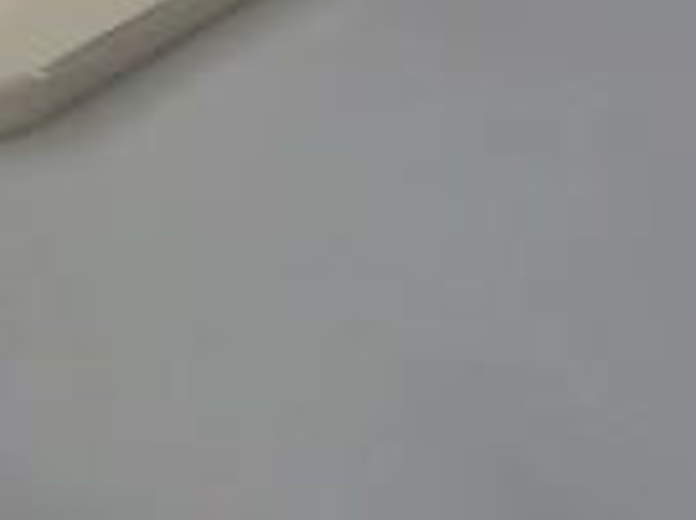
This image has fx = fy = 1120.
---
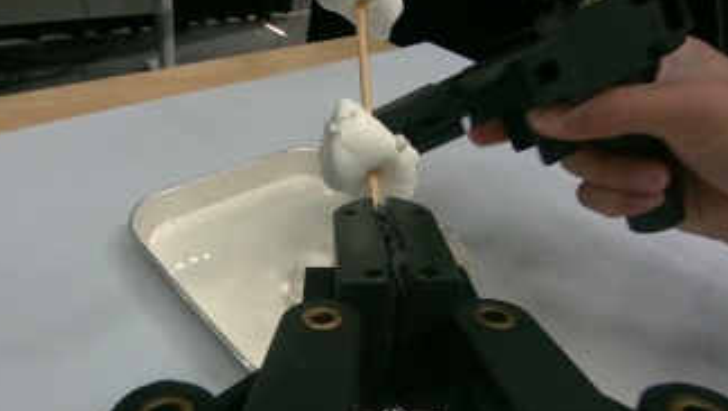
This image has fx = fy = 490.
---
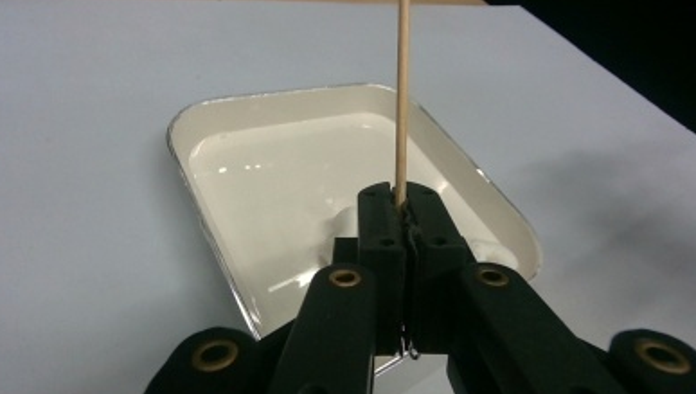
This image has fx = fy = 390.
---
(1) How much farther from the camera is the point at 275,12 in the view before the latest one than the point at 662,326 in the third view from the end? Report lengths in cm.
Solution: 226.3 centimeters
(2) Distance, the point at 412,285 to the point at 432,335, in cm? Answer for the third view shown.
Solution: 1.1 centimeters
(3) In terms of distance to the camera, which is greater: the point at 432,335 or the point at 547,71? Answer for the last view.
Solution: the point at 547,71
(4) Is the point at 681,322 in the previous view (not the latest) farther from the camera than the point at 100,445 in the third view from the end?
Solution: yes
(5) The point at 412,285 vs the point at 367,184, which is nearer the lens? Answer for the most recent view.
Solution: the point at 412,285
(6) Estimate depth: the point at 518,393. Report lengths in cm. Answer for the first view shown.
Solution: 22.0 centimeters
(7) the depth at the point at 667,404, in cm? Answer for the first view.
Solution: 22.0 centimeters
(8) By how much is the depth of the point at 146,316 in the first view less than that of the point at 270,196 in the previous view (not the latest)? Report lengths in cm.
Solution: 8.4 centimeters
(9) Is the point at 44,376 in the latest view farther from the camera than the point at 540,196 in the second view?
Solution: no
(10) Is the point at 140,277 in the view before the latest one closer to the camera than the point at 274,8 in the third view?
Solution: yes
